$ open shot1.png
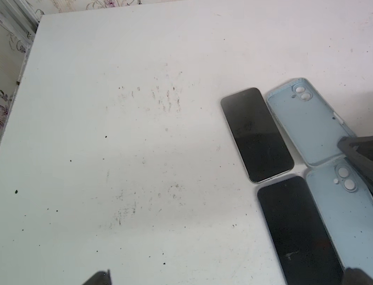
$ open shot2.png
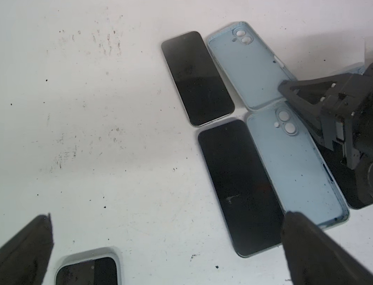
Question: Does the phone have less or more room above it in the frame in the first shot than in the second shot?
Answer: More

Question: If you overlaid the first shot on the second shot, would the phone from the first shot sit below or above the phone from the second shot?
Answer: Below

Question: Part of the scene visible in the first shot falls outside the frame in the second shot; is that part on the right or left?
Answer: Left

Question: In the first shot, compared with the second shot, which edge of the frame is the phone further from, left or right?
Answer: Left

